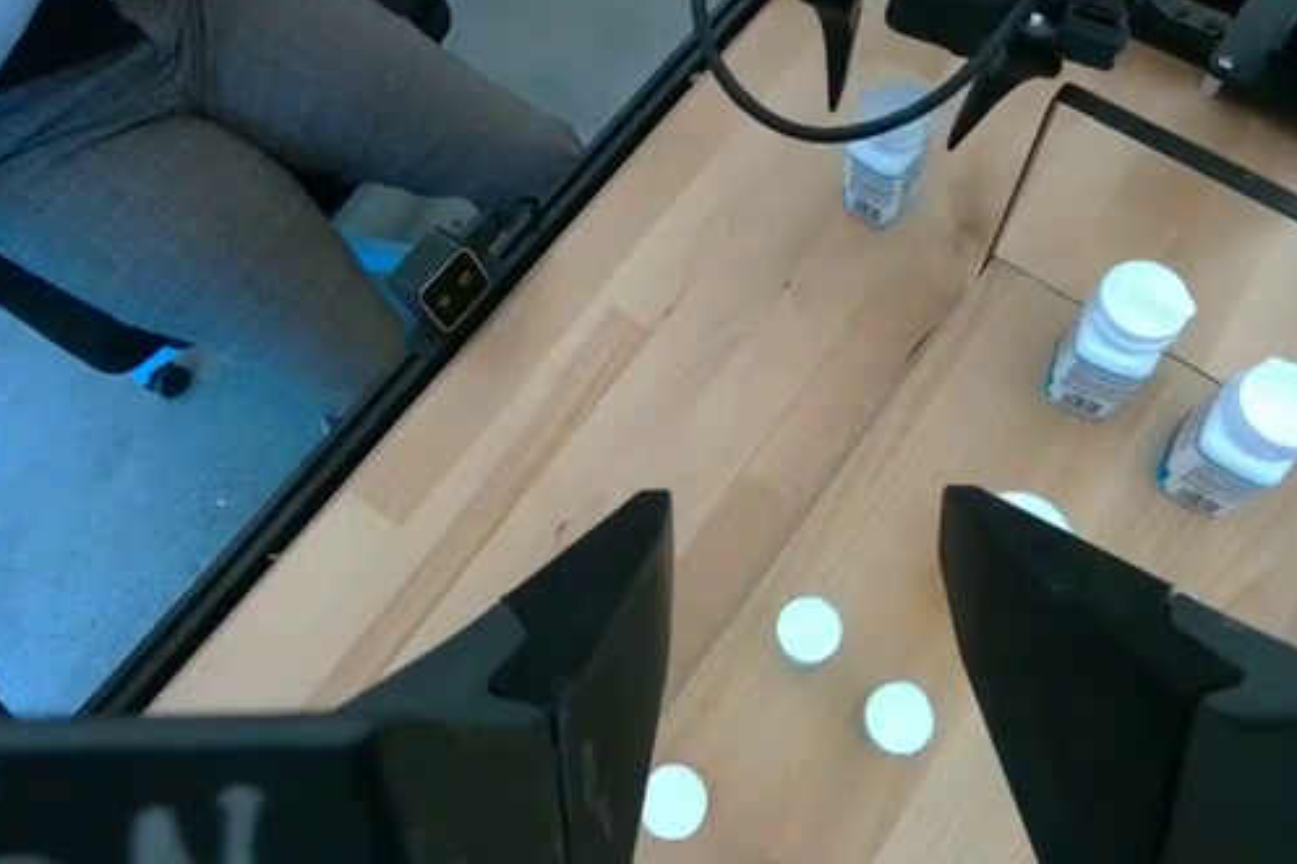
What's the camera's distance to the white cap located at (x=810, y=625)? Answer in cm.
Answer: Approximately 34 cm.
the white bottle located at (x=1141, y=306) how wide
Answer in cm.
Answer: I'd say 4 cm.
How far is the white bottle located at (x=1141, y=306) from where the picture was taken? Answer in cm.
Answer: The depth is 36 cm.
